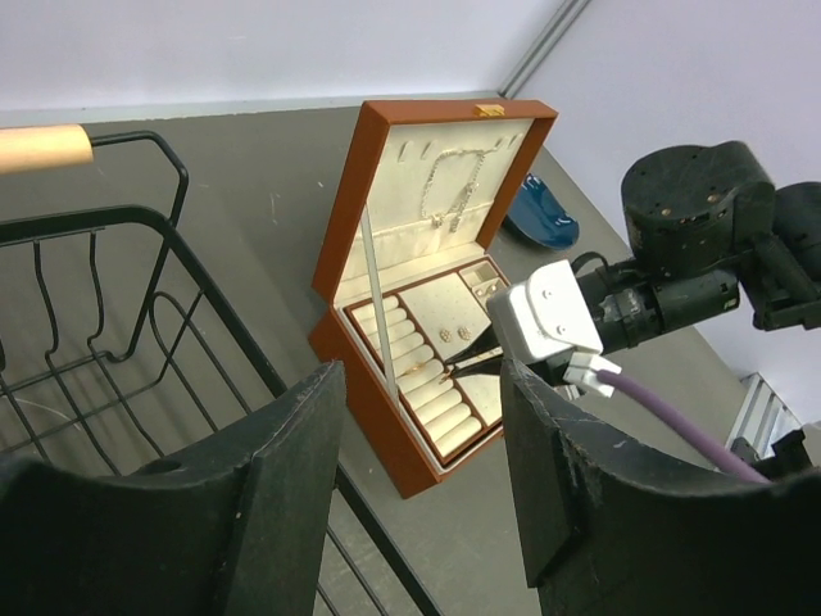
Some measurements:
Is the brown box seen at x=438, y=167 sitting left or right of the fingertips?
Right, that's it.
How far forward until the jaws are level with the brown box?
It's 11.5 inches.
